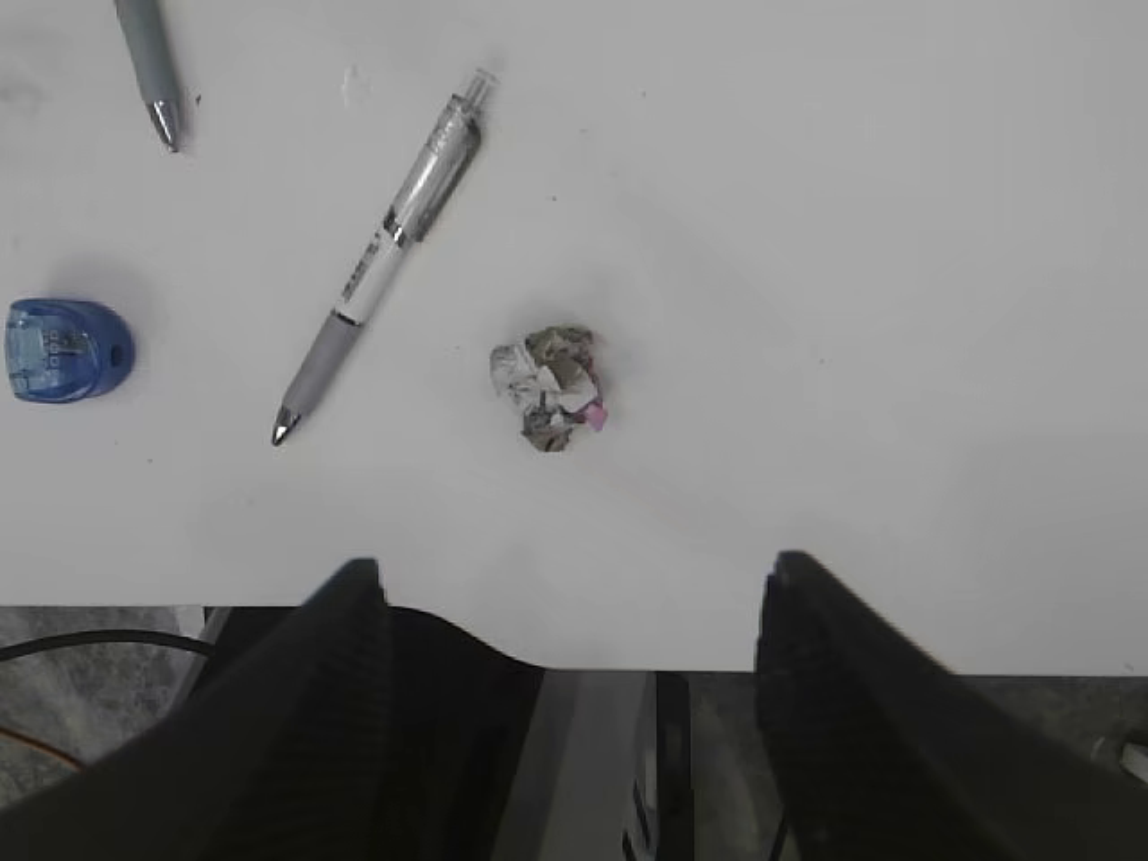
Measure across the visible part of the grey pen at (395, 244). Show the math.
Physical span ≈ 14.5 cm
Edges: (288, 435), (490, 76)
Apparent span = √((490 - 288)² + (435 - 76)²) = 412 px
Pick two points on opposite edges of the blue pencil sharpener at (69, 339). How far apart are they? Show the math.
Physical span ≈ 3.5 cm
Edges: (69, 300), (69, 400)
Apparent span = 400 - 300 = 100 px
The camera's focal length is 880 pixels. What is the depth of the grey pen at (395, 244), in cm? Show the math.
Depth = focal length × physical span / apparent span = 880 × 14.5 / 412 = 31.0 cm
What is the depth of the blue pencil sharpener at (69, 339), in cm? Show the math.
Depth = focal length × physical span / apparent span = 880 × 3.5 / 100 = 30.8 cm
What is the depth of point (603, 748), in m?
0.83
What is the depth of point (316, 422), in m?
0.32
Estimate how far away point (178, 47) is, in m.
0.31
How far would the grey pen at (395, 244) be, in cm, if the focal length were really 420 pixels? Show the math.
Depth = focal length × physical span / apparent span = 420 × 14.5 / 412 = 14.8 cm
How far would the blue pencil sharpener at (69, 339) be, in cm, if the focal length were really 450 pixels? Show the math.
Depth = focal length × physical span / apparent span = 450 × 3.5 / 100 = 15.8 cm
